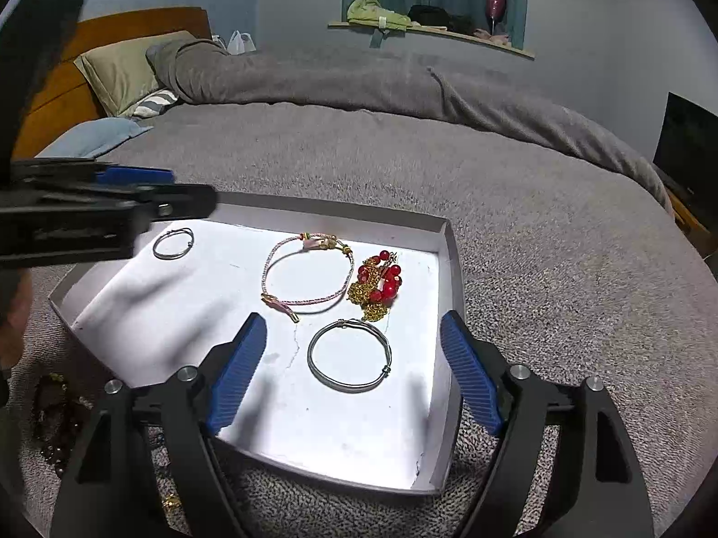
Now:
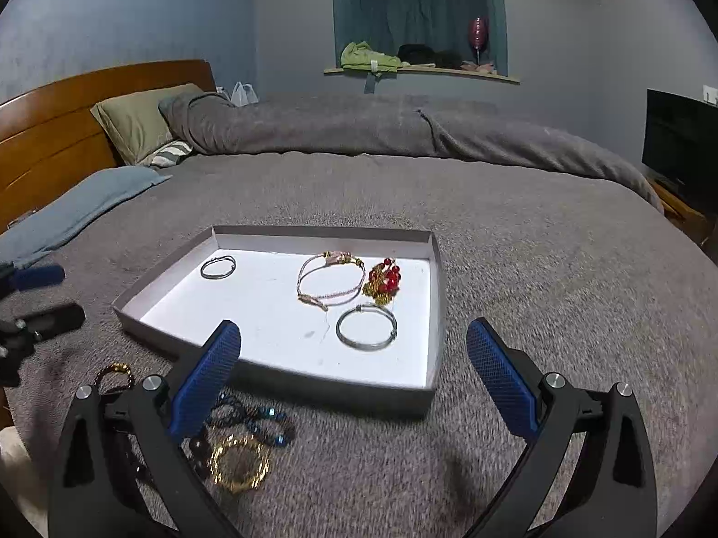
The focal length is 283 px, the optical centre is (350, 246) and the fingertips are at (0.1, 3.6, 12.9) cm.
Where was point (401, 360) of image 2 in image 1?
[394, 409]
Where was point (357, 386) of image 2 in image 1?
[328, 481]
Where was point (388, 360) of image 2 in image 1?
[376, 408]
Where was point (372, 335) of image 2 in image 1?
[357, 368]
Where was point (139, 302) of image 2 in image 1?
[80, 291]
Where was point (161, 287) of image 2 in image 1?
[106, 271]
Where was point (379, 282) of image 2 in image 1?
[372, 285]
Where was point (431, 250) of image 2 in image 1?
[443, 243]
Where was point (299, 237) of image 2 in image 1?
[275, 210]
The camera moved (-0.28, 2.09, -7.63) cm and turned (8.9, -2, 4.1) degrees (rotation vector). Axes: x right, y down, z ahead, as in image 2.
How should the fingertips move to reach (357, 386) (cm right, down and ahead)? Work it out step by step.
Match in image 1: (328, 481)
Lens distortion: too large to triangulate
Depth: about 13.8 cm
Right of the camera: about 0.4 cm
Down from the camera: about 7.5 cm
From the fingertips = (right, down, depth) - fingertips = (0.4, 7.5, 13.8) - (0.1, 3.6, 12.9) = (0.3, 3.9, 0.9) cm
Would the fingertips close on that exact spot? no
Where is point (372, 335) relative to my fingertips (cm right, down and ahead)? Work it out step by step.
Match in image 1: (357, 368)
Lens distortion: small
With the camera's turn undone = (357, 368) rotated by (-8.9, 2, -4.1) degrees = (379, 423)
Shift in y = 423 - 335 = 88 px
Pixels from centre = 423 - 246 = 177 px
Depth = (focal length * move down - pixels from centre * move ahead) / shift = (283 * 2.09 - 177 * (-7.63)) / 88 = (591.47 - (-1350.51)) / 88 = 1941.98 / 88 = 22.1 cm
Right of the camera: about 1.8 cm
Down from the camera: about 7.2 cm
From the fingertips = (right, down, depth) - fingertips = (1.8, 7.2, 22.1) - (0.1, 3.6, 12.9) = (1.7, 3.6, 9.2) cm
Would the fingertips close on that exact spot? no
